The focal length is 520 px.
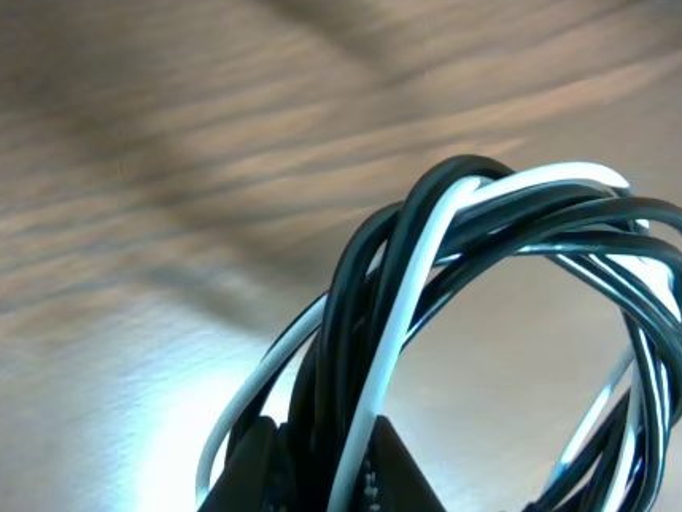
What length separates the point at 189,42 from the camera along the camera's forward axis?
210 millimetres

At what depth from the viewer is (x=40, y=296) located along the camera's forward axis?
7.72 inches

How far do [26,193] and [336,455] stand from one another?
17.4 cm

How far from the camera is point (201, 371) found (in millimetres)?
219

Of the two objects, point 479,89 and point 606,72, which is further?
point 606,72

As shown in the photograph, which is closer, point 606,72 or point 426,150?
point 426,150

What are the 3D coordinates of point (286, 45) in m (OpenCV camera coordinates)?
(-0.024, -0.091, 0.224)

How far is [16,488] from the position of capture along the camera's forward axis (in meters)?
0.20

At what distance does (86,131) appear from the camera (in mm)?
199

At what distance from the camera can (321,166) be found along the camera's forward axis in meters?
0.23

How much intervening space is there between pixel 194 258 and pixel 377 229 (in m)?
0.14

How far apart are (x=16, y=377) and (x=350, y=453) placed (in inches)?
6.97

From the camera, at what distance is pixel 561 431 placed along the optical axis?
0.29 m

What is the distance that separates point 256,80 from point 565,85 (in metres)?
0.17

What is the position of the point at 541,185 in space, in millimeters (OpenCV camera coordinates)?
(37, -13, 98)

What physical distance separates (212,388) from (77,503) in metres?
0.07

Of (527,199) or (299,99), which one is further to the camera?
(299,99)

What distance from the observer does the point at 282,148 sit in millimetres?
226

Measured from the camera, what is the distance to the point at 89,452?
0.21 m

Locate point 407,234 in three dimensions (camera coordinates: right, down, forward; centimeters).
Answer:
(1.1, -0.4, 8.7)

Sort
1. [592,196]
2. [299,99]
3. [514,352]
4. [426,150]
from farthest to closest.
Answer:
[514,352]
[426,150]
[299,99]
[592,196]

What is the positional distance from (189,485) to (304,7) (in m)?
0.21

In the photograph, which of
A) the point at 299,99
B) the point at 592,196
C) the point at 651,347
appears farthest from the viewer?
the point at 299,99
